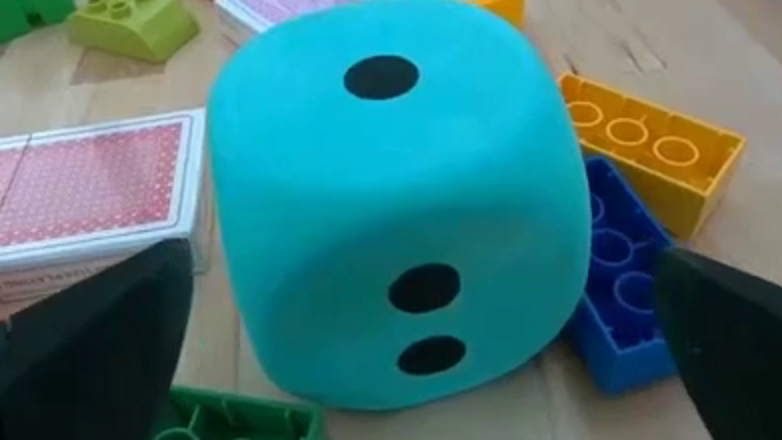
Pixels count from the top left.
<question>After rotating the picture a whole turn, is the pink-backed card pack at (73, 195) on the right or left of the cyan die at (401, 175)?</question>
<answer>left</answer>
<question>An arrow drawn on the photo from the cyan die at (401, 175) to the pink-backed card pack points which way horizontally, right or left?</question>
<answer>left</answer>
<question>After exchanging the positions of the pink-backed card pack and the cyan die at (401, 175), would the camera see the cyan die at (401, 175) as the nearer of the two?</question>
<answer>no</answer>
